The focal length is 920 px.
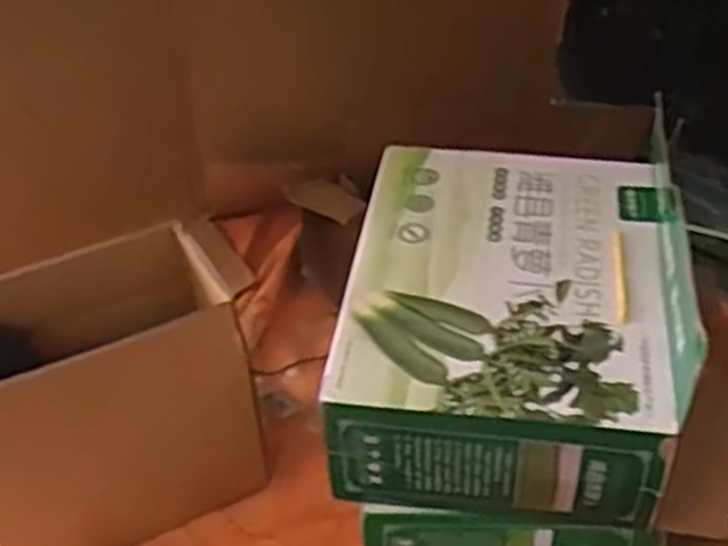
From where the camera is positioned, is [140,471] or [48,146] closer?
[140,471]

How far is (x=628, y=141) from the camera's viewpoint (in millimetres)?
1176

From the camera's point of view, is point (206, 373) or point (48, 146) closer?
point (206, 373)

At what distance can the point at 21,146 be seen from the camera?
1.163 m

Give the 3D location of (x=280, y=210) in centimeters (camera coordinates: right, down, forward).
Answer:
(-12.1, -8.9, 133.9)

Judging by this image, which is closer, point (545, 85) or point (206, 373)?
point (206, 373)

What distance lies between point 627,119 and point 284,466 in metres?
0.611

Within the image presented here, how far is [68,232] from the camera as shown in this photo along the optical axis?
1274 mm

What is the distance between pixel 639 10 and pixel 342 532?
792mm

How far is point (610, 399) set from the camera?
692mm

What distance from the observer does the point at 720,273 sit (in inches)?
45.77

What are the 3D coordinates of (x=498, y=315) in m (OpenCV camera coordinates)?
(0.114, 0.036, 0.776)

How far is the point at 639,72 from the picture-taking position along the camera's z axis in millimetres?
1274

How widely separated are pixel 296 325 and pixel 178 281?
9.03 inches

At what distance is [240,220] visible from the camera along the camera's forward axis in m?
1.387

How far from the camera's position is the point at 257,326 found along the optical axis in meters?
1.154

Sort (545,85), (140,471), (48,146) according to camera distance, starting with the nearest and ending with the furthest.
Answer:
(140,471) < (48,146) < (545,85)

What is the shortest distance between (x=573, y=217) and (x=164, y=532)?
0.517m

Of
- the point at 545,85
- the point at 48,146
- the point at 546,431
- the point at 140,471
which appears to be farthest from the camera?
the point at 545,85

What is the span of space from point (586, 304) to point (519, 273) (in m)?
0.068

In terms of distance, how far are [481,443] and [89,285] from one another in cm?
42.9

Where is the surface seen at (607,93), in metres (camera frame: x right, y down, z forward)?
(0.346, -0.255, 1.306)

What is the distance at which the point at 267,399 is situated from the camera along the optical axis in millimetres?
1061
